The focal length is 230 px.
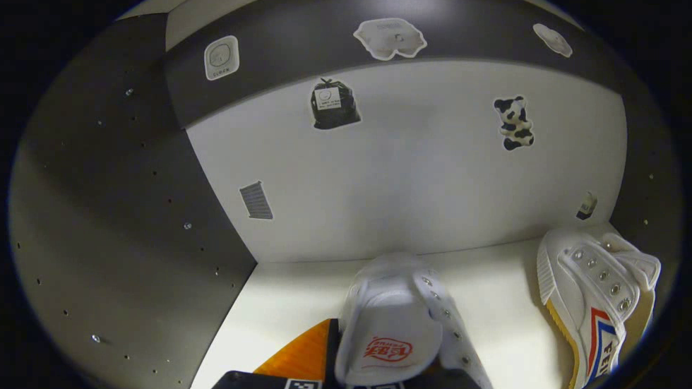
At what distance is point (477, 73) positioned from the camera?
4.90 inches

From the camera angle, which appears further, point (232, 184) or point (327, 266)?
point (327, 266)

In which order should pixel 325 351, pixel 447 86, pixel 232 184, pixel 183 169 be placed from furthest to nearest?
pixel 232 184, pixel 183 169, pixel 447 86, pixel 325 351

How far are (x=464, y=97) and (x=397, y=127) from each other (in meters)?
0.060

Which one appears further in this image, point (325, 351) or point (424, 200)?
point (424, 200)

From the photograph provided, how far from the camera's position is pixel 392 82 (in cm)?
14.2

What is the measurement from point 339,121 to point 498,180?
146 mm

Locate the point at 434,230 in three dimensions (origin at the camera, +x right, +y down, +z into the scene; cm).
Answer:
(8.7, 3.8, 20.5)

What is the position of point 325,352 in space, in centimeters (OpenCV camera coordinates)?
(-0.9, 8.0, 7.8)

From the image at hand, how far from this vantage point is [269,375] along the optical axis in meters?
0.053

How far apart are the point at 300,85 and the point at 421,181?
5.12 inches

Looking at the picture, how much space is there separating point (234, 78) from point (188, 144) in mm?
90

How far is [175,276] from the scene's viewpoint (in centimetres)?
14.1

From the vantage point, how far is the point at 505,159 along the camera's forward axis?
156 mm

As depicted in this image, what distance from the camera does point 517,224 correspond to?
186 mm

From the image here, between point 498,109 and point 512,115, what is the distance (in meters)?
0.016

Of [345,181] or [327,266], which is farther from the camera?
[327,266]

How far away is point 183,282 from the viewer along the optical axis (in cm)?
14.7

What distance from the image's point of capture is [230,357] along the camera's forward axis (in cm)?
13.3

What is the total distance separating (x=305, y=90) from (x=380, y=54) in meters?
0.064

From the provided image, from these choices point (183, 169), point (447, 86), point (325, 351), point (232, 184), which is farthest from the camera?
point (232, 184)

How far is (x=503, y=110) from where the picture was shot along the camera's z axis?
0.135 meters

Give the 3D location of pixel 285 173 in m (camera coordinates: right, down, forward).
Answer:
(-0.053, -0.022, 0.194)
